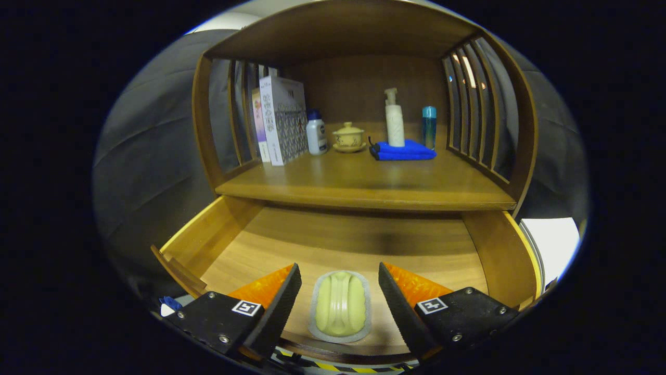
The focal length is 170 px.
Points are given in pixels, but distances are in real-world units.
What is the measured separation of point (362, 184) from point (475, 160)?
0.27 m

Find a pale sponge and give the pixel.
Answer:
[340, 304]

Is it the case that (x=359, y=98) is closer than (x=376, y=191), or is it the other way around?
(x=376, y=191)

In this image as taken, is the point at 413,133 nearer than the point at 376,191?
No

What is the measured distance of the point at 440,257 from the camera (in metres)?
0.22

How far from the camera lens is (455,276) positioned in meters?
0.18

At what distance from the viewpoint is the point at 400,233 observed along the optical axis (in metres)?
0.29

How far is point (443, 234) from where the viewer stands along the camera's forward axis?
271 mm

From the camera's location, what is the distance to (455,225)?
28.4 cm

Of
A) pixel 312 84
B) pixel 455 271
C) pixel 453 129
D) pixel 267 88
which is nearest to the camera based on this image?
pixel 455 271

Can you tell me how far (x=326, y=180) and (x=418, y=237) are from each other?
198mm

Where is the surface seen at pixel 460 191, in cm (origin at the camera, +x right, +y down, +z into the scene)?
(17.3, -0.5, 19.4)

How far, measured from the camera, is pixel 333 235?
30.3 centimetres

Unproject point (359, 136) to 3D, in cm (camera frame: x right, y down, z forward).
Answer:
(5.5, -16.2, 39.3)

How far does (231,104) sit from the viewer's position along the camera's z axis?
27.9cm

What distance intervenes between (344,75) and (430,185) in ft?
1.47

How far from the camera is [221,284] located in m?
0.19

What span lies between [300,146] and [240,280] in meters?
0.38
